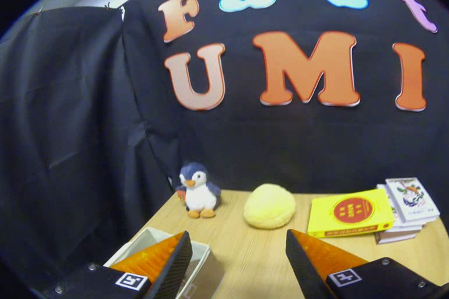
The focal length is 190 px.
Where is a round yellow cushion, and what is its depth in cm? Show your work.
Location: (269, 206)
Edges: (243, 206), (295, 206)
Span in pixels = 295 - 243 = 52 px
Physical span ≈ 16.5 cm
Depth = focal length * physical span / span in pixels = 190 * 16.5 / 52 = 60.3 cm
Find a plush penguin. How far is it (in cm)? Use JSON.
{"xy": [198, 189], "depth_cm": 66.0}
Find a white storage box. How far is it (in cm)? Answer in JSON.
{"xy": [201, 274], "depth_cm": 30.6}
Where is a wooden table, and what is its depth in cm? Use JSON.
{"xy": [262, 283], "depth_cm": 38.9}
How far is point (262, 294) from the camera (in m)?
0.354
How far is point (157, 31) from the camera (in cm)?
72.2
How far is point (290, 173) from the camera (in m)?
0.778
